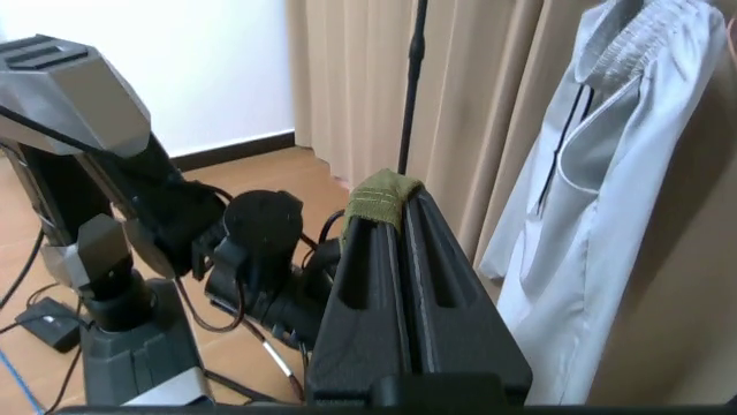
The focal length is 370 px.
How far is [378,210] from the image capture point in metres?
0.11

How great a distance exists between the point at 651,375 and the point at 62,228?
104.1 cm

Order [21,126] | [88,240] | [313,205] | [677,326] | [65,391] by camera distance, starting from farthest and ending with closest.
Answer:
1. [313,205]
2. [65,391]
3. [677,326]
4. [88,240]
5. [21,126]

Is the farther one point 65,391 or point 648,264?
point 65,391

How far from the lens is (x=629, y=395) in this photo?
806 mm

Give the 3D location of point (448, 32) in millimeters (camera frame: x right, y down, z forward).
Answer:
(200, -426, 893)

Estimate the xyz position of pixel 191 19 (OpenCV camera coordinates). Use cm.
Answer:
(-79.2, -86.8, 167.8)

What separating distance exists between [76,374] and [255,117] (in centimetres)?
143.6

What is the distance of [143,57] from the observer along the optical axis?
1.67m

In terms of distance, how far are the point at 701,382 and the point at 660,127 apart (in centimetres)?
55.6

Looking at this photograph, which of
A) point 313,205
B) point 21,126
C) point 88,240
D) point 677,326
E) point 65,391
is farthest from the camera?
point 313,205

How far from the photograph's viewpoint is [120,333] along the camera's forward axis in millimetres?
571

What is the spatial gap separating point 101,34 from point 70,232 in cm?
153.2

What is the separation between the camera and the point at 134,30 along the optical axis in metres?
1.59

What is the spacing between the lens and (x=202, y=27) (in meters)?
1.72

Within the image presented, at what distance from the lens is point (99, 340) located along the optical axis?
56.1 centimetres

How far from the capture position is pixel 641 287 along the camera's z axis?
0.70 m

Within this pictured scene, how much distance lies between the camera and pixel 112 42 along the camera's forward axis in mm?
1580

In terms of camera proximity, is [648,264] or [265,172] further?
[265,172]

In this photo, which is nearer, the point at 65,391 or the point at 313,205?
the point at 65,391

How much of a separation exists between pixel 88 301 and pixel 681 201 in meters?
0.93

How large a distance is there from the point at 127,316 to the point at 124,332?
3.2 cm

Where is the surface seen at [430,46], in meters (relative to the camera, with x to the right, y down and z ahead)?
(0.165, -0.416, 0.949)
